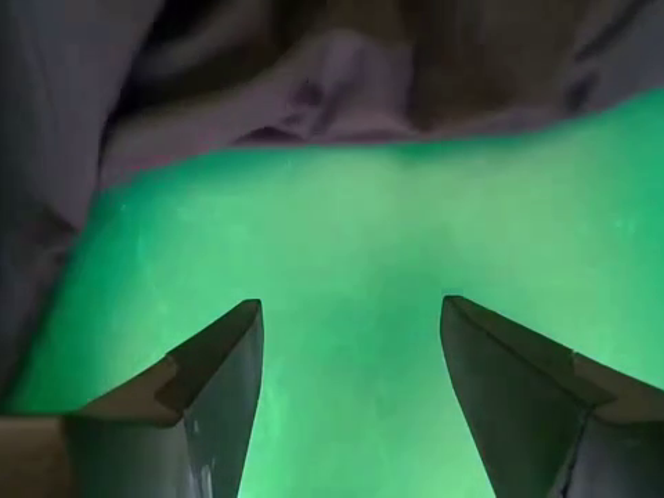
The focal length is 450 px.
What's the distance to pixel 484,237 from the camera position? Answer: About 16.8 cm
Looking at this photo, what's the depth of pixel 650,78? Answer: About 15.3 cm
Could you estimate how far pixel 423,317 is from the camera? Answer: About 16.9 cm
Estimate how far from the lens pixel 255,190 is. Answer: About 18.1 cm
